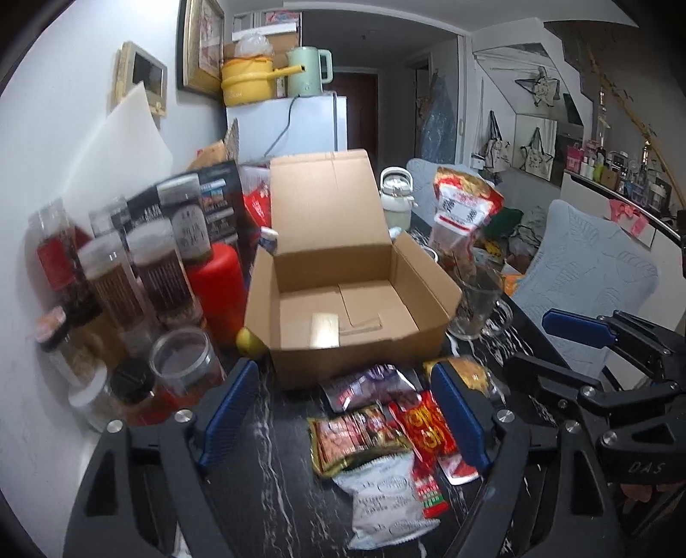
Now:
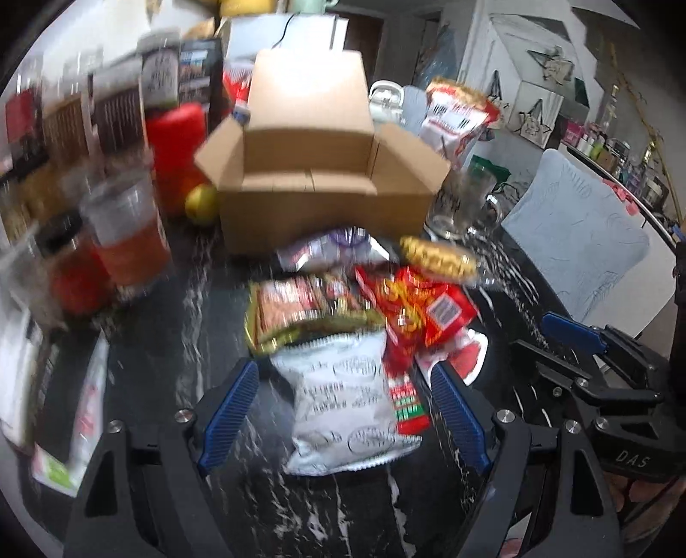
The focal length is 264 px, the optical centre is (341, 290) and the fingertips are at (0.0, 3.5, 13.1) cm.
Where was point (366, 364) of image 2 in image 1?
[399, 480]
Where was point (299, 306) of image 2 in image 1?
[349, 442]
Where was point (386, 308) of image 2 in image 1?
[413, 432]
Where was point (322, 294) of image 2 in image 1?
[365, 429]
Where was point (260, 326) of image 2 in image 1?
[323, 459]
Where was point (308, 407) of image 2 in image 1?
[362, 511]
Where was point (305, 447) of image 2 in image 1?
[361, 533]
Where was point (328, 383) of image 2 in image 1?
[375, 496]
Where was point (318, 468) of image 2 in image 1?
[370, 544]
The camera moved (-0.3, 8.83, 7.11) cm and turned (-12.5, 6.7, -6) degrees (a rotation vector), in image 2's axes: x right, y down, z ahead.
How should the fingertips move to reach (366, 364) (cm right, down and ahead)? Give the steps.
Same point in image 1: (399, 480)
Lens distortion: too large to triangulate
Depth by eye ≈ 16.4 cm
Right of the camera = (x - centre x) · depth / focal length = (366 - 341) · 16.4 / 264 = 1.6 cm
Down from the camera = (y - centre y) · depth / focal length = (364 - 290) · 16.4 / 264 = 4.6 cm
From the fingertips = (right, down, depth) - fingertips = (1.6, 4.6, 16.4) - (0.0, 3.5, 13.1) = (1.6, 1.1, 3.3) cm
Between the fingers? no
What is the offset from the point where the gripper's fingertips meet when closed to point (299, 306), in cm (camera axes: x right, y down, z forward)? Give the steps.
Same point in image 1: (349, 442)
Lens distortion: too large to triangulate
Depth by eye ≈ 20.3 cm
Right of the camera = (x - centre x) · depth / focal length = (299 - 341) · 20.3 / 264 = -3.2 cm
Down from the camera = (y - centre y) · depth / focal length = (306 - 290) · 20.3 / 264 = 1.2 cm
From the fingertips = (right, down, depth) - fingertips = (-3.2, 1.2, 20.3) - (0.0, 3.5, 13.1) = (-3.2, -2.3, 7.2) cm
Between the fingers? no
